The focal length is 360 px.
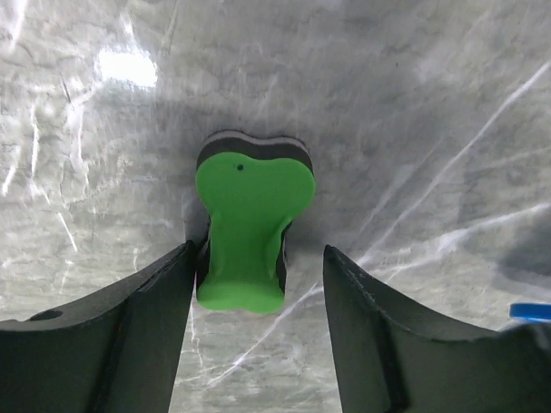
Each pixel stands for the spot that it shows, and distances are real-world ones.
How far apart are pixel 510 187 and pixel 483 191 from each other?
0.010 metres

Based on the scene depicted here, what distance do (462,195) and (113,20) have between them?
0.134 m

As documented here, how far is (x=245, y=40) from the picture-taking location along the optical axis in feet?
0.337

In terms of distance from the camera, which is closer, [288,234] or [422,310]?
[422,310]

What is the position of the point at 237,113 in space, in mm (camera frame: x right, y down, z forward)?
(-12, -30, 116)

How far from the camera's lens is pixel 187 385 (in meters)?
0.223

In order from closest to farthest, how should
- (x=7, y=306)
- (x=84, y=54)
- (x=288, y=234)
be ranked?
(x=84, y=54) → (x=288, y=234) → (x=7, y=306)

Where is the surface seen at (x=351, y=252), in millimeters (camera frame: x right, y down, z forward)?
(33, 20, 156)

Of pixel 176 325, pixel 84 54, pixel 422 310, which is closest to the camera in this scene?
pixel 422 310

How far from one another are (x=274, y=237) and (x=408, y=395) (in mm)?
71

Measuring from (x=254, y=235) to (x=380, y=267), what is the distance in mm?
69

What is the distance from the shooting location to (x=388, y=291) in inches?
3.77

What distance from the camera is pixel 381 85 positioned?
0.112m

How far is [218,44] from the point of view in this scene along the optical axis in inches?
4.07

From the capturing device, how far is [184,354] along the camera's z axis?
201 millimetres

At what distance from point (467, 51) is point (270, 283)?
100 millimetres

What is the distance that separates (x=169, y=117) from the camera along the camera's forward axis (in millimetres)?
116

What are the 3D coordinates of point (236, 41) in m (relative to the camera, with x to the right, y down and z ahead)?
(-0.011, -0.048, 0.103)

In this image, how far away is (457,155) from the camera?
128mm

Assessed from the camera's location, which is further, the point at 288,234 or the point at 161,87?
the point at 288,234

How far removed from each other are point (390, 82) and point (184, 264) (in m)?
0.095

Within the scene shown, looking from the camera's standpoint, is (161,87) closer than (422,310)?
No

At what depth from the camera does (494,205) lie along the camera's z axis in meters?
0.142
